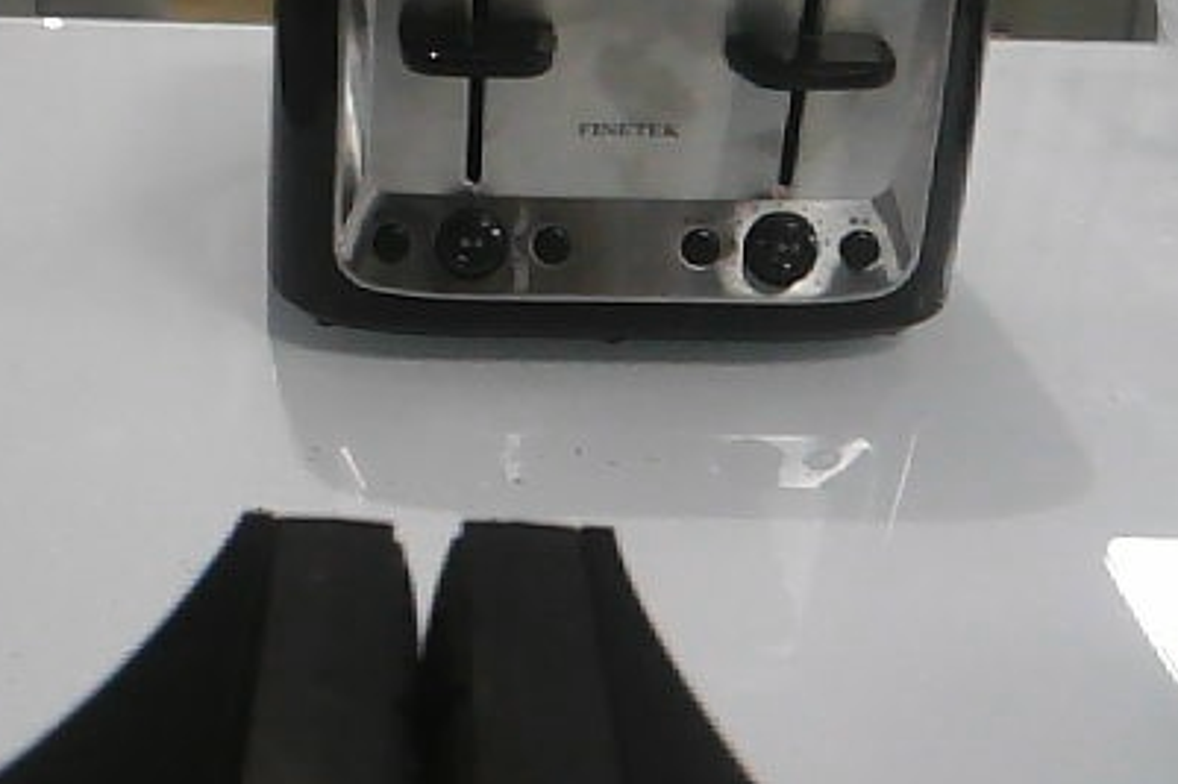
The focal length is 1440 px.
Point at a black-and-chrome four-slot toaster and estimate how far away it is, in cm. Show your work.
Pixel: (633, 48)
Edges: (278, 52), (980, 72)
Size in pixels = sqrt((980 - 278)**2 + (72 - 52)**2) = 702 px
True size ~ 24.8 cm
Depth = focal length * true size / size in pixels = 1440 * 24.8 / 702 = 50.9 cm
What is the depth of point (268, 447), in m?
0.49
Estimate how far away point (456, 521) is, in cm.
46.2
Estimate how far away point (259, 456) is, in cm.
48.9
